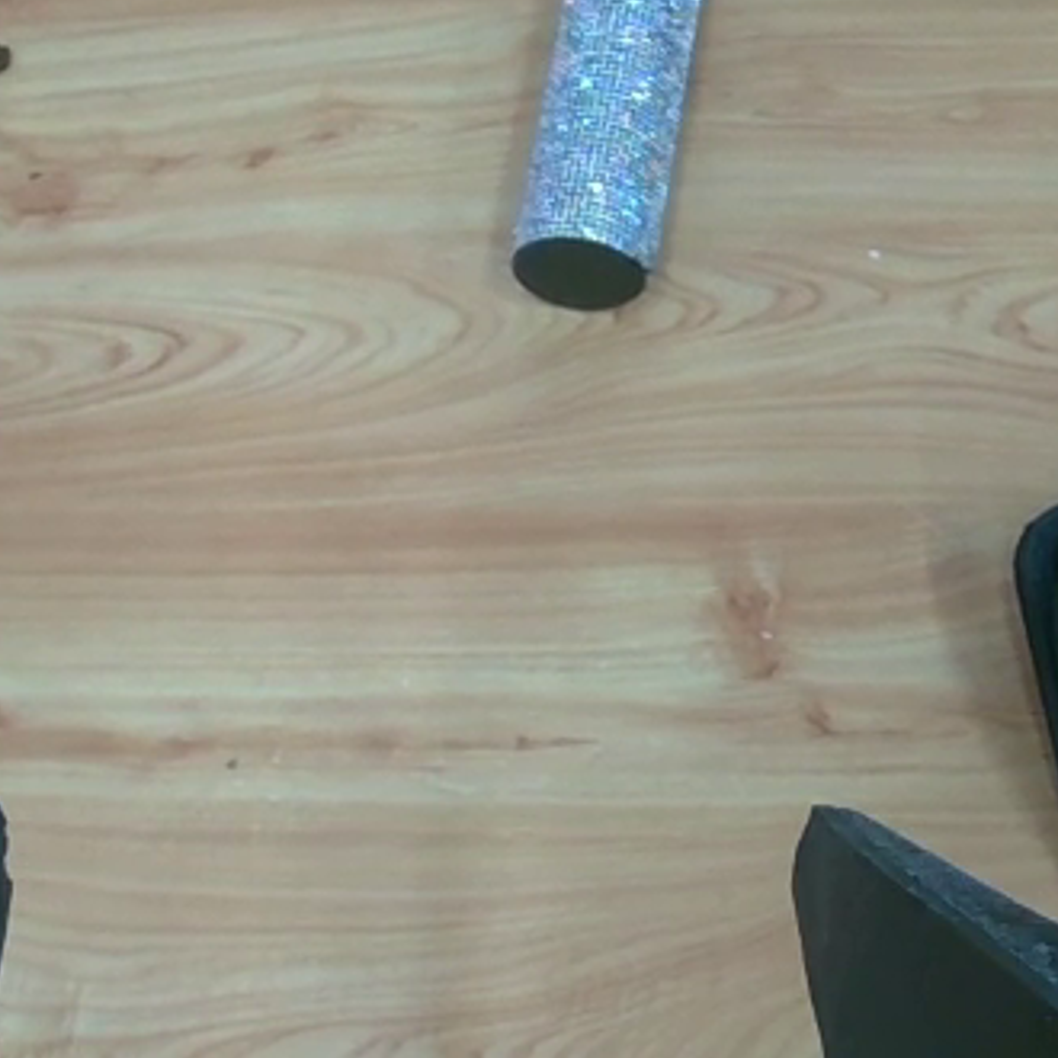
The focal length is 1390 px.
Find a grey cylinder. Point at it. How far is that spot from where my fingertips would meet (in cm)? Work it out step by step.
Where the fingertips would meet: pixel (399, 836), depth: about 14.9 cm
Grey cylinder: pixel (591, 203), depth: about 36.9 cm
Ahead = object depth - fingertip depth = 36.9 - 14.9 = 22.0 cm
Right of the fingertips: about 4.9 cm
Down from the fingertips: about -14.3 cm
Distance = sqrt(ahead^2 + right^2 + down^2) = sqrt(22.0^2 + 4.9^2 + (-14.3)^2) = 26.7 cm
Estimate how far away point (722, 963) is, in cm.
34.2
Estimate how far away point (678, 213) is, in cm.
40.6
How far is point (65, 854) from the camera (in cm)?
37.1
